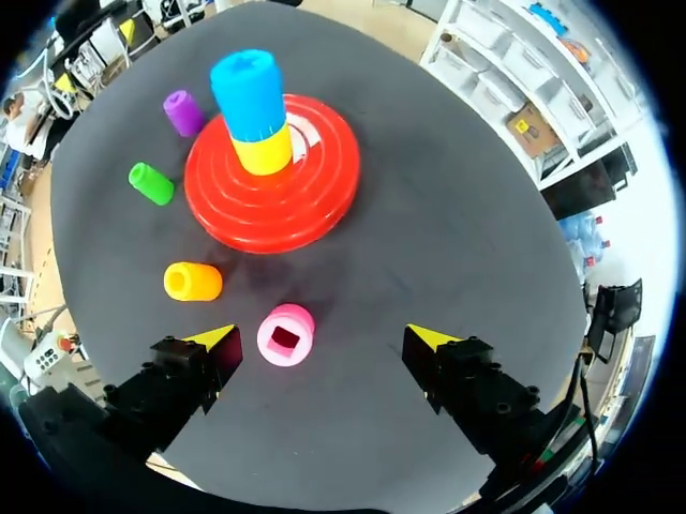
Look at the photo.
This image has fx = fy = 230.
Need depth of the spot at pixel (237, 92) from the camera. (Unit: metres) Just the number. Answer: 0.091
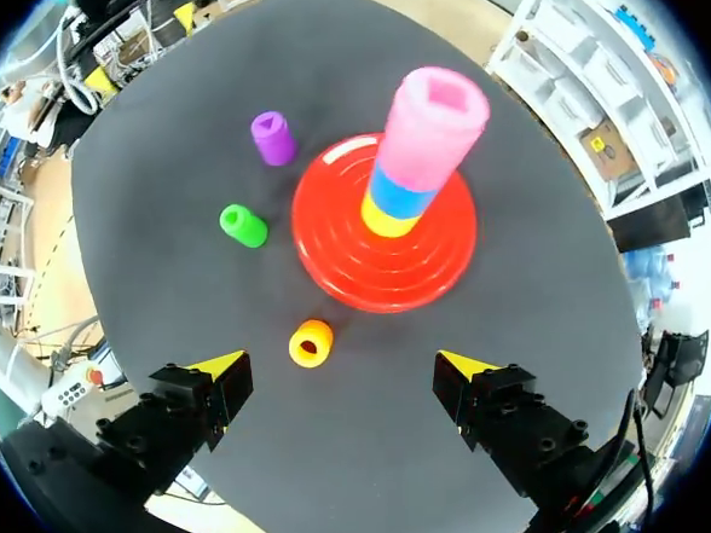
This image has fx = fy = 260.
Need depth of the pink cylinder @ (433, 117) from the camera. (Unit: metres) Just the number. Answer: 0.073
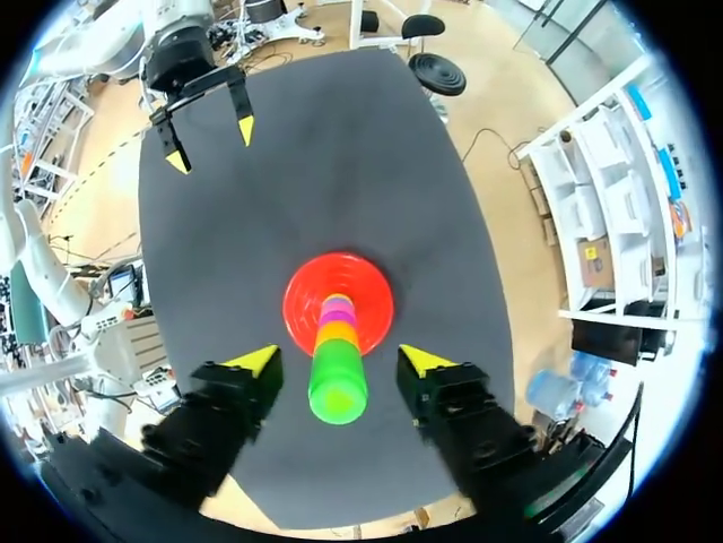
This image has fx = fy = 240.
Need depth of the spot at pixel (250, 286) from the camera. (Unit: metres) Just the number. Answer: 0.375
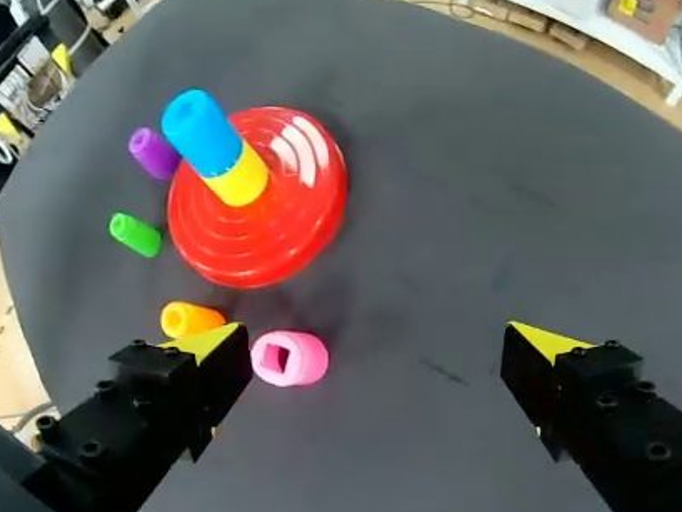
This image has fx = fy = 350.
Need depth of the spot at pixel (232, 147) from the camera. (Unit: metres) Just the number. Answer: 0.232
